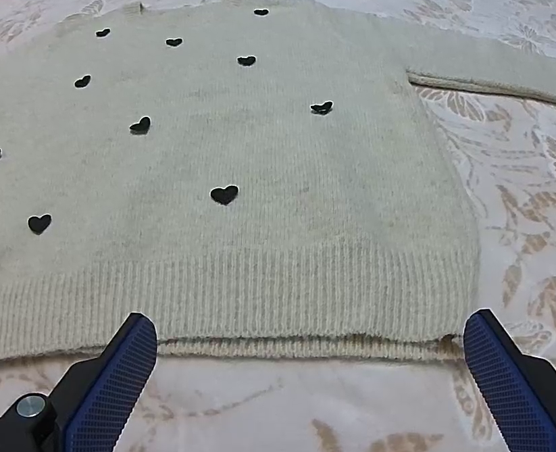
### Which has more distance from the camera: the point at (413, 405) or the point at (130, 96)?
point at (130, 96)

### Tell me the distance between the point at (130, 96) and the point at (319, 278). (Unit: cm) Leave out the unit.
27.3

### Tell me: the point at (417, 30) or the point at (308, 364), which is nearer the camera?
point at (308, 364)

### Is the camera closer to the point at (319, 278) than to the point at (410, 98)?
yes

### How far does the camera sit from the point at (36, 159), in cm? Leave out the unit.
33.3

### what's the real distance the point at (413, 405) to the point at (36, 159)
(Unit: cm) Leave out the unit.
35.7

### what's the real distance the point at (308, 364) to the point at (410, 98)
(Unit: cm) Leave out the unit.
26.9

